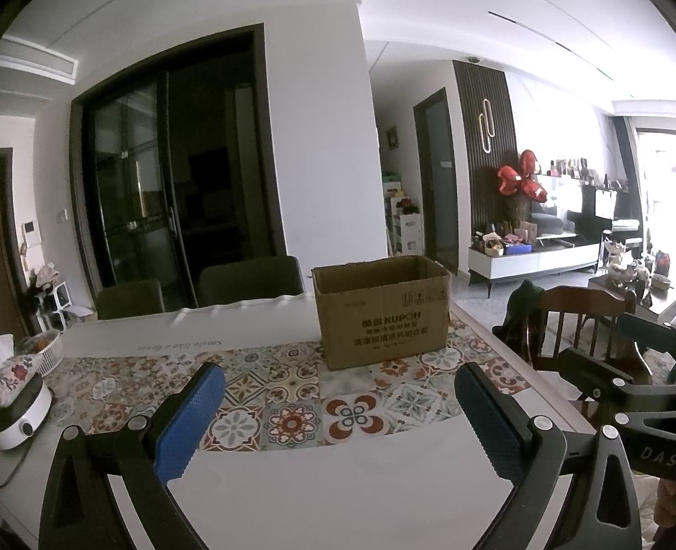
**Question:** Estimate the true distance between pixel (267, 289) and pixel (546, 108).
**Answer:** Roughly 3.58 metres in a straight line.

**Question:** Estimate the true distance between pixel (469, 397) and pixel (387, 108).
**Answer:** Roughly 4.58 metres in a straight line.

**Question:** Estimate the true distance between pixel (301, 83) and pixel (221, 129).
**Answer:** Roughly 0.59 metres in a straight line.

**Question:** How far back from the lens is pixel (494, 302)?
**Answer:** The depth is 2.18 metres.

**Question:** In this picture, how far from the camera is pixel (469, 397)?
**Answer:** Maybe 0.09 metres.

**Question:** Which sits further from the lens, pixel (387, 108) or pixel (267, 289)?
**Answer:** Probably pixel (387, 108).

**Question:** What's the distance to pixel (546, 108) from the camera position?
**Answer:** I'd say 2.14 metres.

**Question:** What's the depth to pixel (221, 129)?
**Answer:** 1.51 metres.

